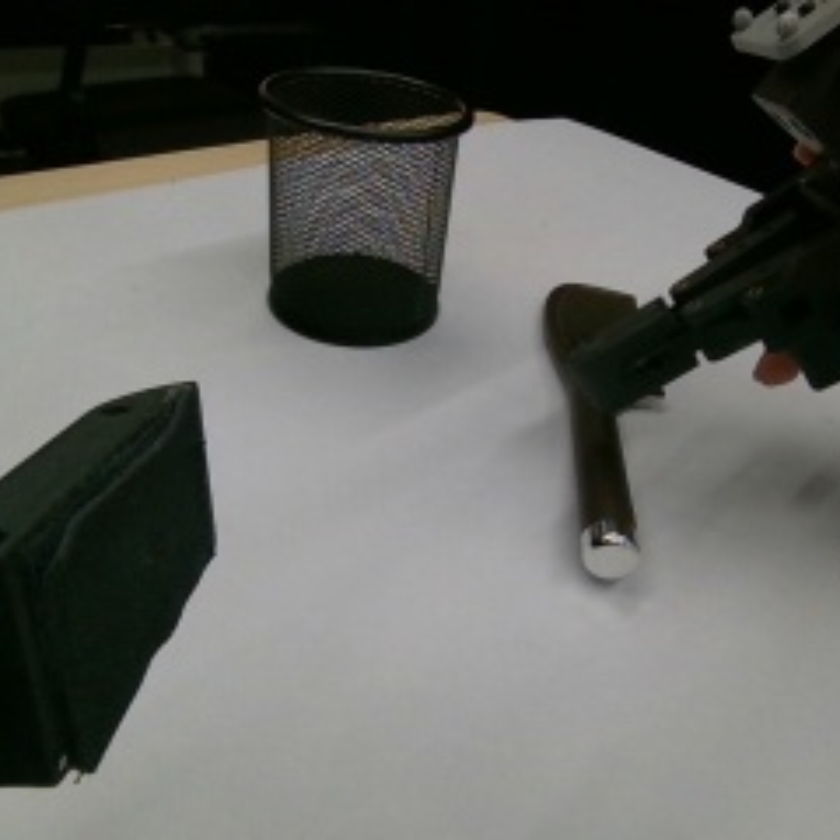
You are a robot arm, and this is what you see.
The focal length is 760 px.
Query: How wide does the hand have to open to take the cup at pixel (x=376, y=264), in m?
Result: 0.076 m
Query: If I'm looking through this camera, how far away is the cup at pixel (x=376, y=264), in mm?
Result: 327 mm
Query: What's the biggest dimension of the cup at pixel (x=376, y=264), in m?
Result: 0.127 m
